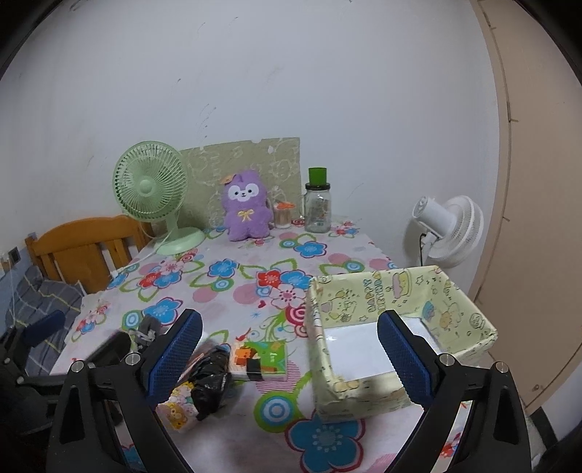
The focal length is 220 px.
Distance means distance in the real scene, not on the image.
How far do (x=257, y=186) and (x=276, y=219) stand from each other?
0.393 feet

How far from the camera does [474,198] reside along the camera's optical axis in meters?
0.815

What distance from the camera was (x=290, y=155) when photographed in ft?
2.270

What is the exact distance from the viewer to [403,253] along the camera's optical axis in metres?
0.902

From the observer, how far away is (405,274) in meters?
0.279

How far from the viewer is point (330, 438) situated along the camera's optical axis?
171 millimetres

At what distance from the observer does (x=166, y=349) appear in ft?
0.240

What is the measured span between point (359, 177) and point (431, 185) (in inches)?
13.78

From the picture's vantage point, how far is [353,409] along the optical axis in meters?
0.153

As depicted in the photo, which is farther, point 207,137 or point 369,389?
point 207,137

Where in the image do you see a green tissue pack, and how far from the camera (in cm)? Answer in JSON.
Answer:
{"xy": [263, 358], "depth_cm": 25.4}

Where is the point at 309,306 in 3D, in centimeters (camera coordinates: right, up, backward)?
(2.3, -6.7, -25.3)

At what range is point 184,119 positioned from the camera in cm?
58.8

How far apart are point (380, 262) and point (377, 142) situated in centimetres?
46.8

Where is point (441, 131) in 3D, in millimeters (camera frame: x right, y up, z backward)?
(629, 485, -673)

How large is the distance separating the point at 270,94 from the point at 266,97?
0.016 meters

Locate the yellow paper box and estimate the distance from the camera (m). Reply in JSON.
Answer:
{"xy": [397, 287], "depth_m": 0.284}

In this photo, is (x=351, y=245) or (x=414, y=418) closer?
(x=414, y=418)

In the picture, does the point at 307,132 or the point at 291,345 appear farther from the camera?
the point at 307,132
